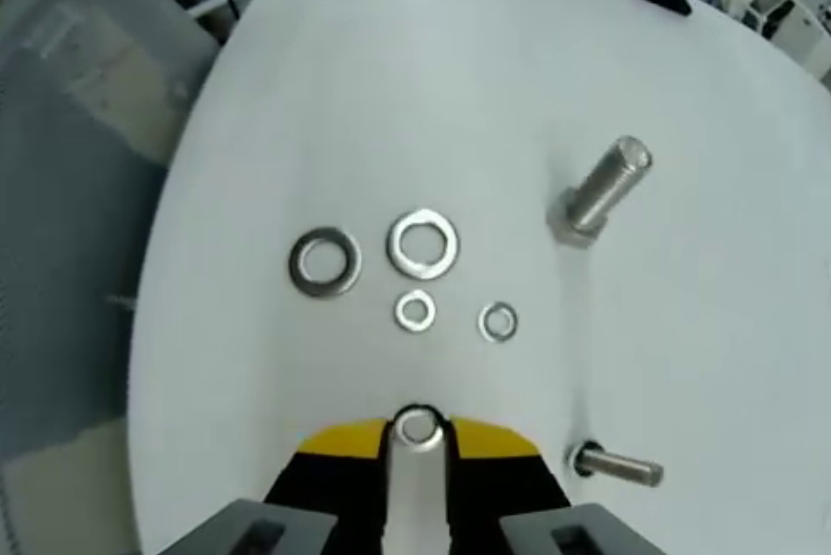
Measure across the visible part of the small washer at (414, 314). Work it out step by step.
True size ≈ 2.0 cm
Opposite edges: (414, 289), (414, 332)
Size in the image = 332 − 289 = 43 px
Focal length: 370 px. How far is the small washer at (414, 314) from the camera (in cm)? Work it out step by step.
Depth = focal length × true size ÷ size in the image = 370 × 2.0 ÷ 43 = 17.2 cm
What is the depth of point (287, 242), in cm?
17.7
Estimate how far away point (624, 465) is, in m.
0.105
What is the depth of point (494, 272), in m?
0.172
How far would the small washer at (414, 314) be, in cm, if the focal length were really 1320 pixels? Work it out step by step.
Depth = focal length × true size ÷ size in the image = 1320 × 2.0 ÷ 43 = 61.4 cm
